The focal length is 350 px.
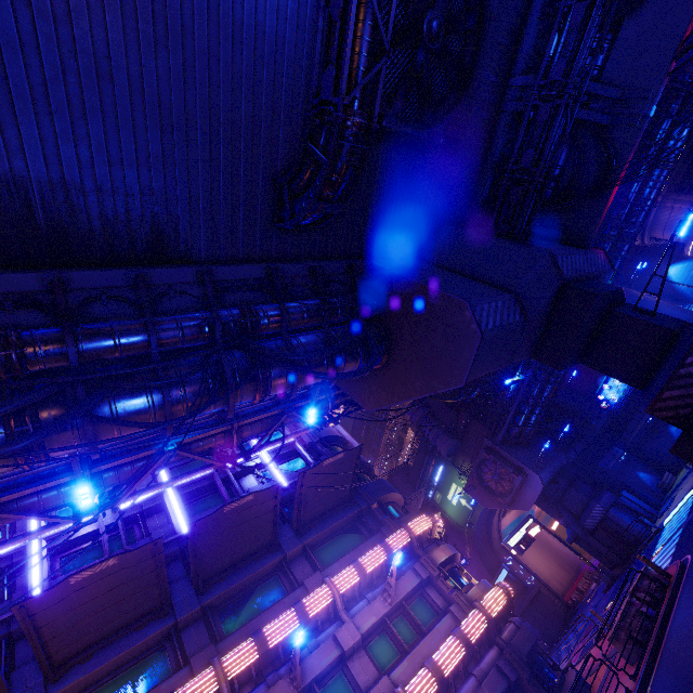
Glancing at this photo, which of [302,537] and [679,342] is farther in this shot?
[302,537]

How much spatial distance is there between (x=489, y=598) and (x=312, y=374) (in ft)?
50.5

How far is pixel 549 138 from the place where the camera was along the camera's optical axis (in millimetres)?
11445

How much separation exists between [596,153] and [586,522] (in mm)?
31305

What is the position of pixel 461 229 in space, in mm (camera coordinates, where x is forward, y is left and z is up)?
(14289, -4756, 4845)

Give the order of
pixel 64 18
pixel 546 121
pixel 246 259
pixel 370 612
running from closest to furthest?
pixel 64 18
pixel 246 259
pixel 546 121
pixel 370 612

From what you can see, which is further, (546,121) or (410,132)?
(546,121)

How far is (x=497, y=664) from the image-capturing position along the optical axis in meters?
14.4

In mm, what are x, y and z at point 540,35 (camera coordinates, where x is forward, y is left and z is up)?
(12906, -7240, 11595)

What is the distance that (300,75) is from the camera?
880 centimetres

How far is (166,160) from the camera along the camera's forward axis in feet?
25.8

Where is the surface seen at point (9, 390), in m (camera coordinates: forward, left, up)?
(6.76, 6.58, -0.86)

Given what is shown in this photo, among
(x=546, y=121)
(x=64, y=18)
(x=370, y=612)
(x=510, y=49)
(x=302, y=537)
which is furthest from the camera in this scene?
(x=302, y=537)

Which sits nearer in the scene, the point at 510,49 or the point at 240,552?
the point at 510,49

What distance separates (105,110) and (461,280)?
10613mm

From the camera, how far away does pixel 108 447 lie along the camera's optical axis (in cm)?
1352

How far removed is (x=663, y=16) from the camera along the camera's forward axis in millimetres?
11617

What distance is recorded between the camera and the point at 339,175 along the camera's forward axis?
8141 millimetres

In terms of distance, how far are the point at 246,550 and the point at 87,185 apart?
1589cm

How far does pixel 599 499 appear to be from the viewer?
1197 inches

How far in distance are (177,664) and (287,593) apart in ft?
15.7

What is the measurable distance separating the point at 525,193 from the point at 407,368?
7.82 m

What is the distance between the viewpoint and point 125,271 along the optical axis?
7992 mm
